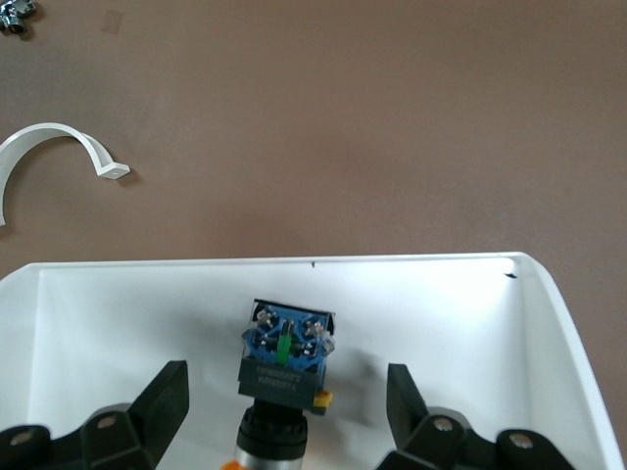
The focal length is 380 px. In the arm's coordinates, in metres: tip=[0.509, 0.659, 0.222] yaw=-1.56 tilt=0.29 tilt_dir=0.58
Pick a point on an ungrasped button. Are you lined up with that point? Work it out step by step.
Ungrasped button: pixel (285, 363)
Where the gripper would land: (291, 374)
Offset right in the image ≈ 0.000 m
Offset up in the image ≈ 0.006 m
Image right, in the arm's axes = (cos(yaw), sin(yaw)) = (cos(-1.56), sin(-1.56)) = (0.011, -1.000)
Image up, in the arm's axes = (-sin(yaw), cos(yaw)) = (1.000, 0.011)
Move = offset right · image right + offset up · image up = 0.000 · (0.011, -1.000) + 0.006 · (1.000, 0.011) = (0.006, 0.000) m
Goal = tip + move = (0.509, 0.659) + (0.006, 0.000) = (0.515, 0.659) m
Length of the move = √(0.006² + 0.000²) = 0.006 m
Lined up (within 0.02 m)? 0.006 < 0.02, so yes
